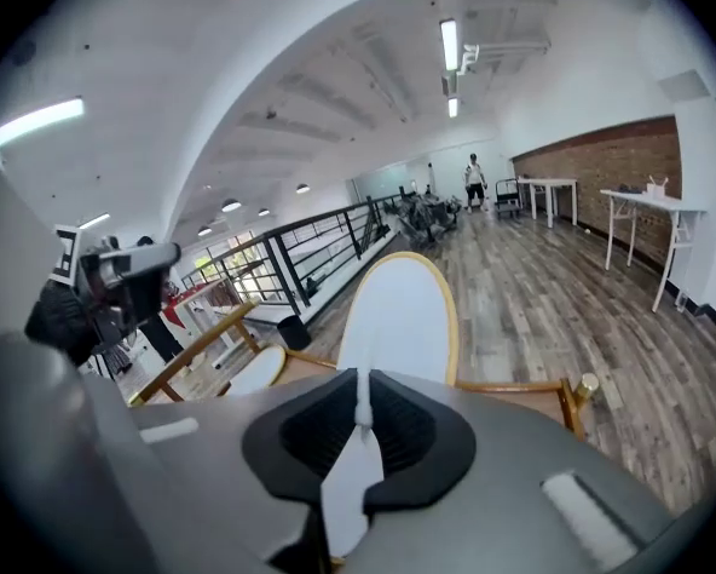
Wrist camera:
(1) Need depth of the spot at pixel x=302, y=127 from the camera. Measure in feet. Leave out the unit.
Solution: 12.5
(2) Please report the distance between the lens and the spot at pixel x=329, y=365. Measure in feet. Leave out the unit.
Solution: 1.2
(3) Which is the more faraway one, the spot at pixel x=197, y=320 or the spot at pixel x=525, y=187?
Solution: spot at pixel x=525, y=187
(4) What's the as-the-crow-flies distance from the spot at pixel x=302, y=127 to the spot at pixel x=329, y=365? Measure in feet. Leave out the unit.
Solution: 18.9
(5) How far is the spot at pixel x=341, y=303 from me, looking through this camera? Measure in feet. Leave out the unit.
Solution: 7.0
